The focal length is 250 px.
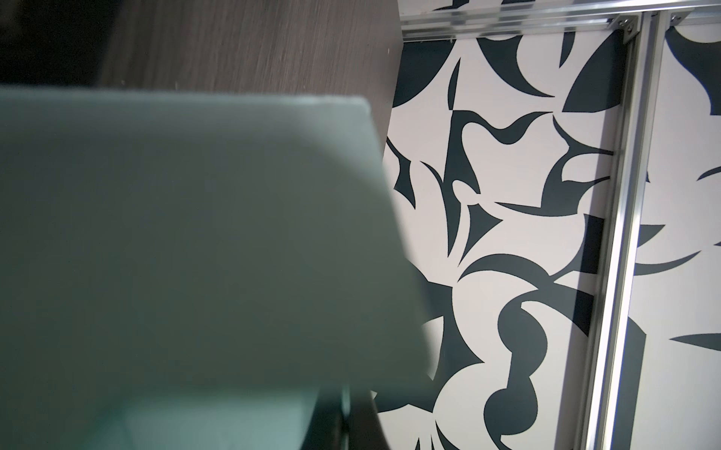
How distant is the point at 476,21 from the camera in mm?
493

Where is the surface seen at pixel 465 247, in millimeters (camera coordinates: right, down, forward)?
(237, 37, 491)

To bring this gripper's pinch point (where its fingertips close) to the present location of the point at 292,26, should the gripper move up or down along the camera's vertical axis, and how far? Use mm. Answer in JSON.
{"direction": "up", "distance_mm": 188}

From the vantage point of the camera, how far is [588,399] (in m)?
0.392

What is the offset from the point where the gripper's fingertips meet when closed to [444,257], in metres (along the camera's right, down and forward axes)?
(0.201, 0.006, 0.407)

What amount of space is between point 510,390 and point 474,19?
25.95 inches

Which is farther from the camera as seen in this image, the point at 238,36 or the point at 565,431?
the point at 565,431

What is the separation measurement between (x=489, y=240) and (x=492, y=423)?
31.1 centimetres

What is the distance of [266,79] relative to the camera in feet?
0.550

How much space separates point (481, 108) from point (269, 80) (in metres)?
0.481

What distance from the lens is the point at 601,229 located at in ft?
1.394

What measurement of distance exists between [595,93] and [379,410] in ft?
2.243

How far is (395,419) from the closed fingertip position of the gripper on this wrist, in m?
0.523

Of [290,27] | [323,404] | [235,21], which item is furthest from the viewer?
[290,27]

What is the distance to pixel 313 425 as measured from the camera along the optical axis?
0.062 meters

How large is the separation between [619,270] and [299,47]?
1.762 feet

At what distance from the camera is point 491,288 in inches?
18.57

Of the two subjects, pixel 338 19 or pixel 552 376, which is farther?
pixel 552 376

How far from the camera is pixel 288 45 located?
0.602 ft

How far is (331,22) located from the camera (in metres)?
0.235

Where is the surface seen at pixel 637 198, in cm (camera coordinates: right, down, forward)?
(45.5, -4.2, 38.9)

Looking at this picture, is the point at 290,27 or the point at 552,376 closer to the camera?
the point at 290,27

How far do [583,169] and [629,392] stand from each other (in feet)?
1.115

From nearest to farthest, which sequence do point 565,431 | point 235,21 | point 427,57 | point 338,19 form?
point 235,21 < point 338,19 < point 565,431 < point 427,57

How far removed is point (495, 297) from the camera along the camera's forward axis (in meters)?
0.468

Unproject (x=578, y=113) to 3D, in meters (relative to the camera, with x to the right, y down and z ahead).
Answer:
(0.418, -0.192, 0.449)

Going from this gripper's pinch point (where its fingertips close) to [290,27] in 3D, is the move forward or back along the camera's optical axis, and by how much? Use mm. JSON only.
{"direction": "forward", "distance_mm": 88}
